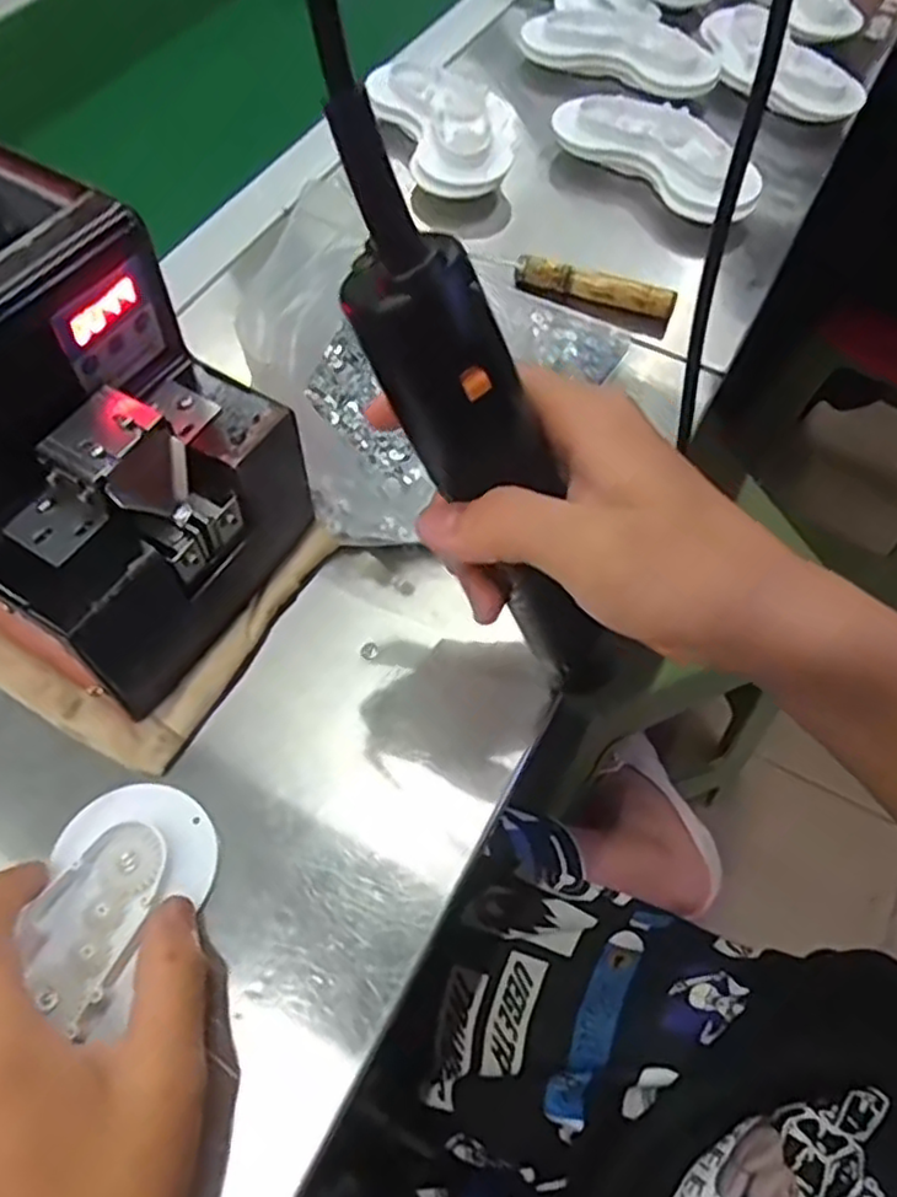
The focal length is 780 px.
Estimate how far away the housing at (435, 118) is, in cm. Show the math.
Endpoints: (376, 118), (518, 118)
Actual span ≈ 9.8 cm
Apparent span = 518 - 376 = 142 px
Distance from the camera = focal length * actual span / apparent span = 780 * 9.8 / 142 = 53.8 cm
